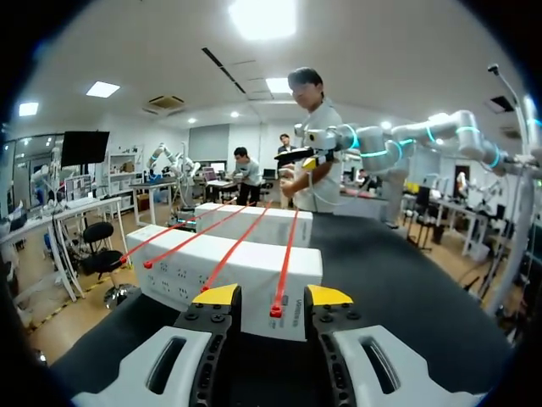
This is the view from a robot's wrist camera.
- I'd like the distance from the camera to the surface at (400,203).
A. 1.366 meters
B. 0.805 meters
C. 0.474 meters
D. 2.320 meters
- D
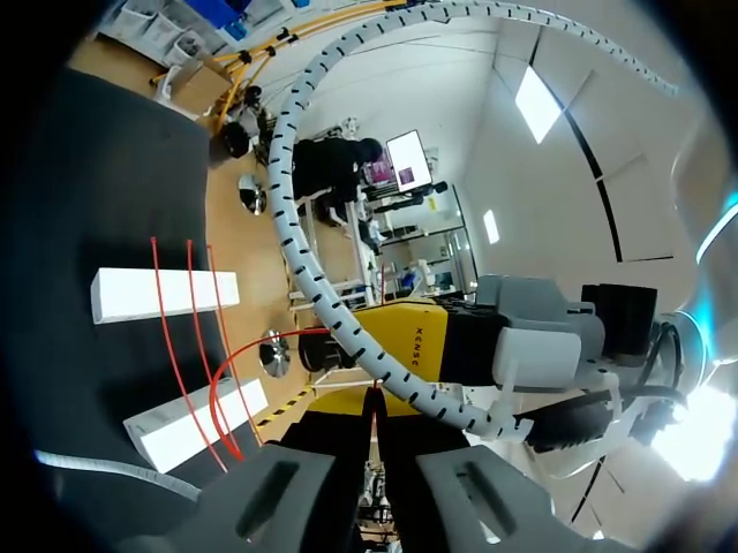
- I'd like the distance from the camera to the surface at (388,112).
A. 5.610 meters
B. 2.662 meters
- B
